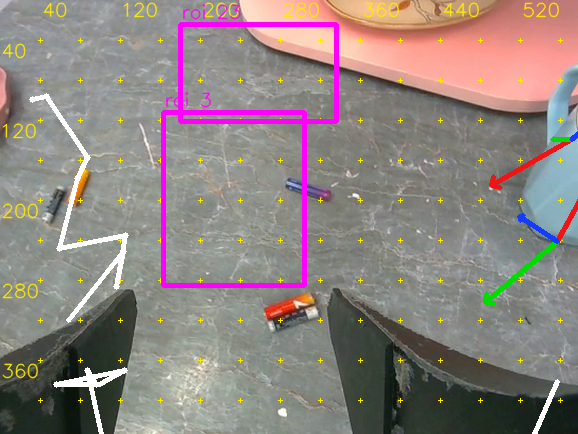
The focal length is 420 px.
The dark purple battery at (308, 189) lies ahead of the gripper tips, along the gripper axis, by 21.1 cm.
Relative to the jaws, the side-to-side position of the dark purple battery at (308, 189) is 7.3 cm right.
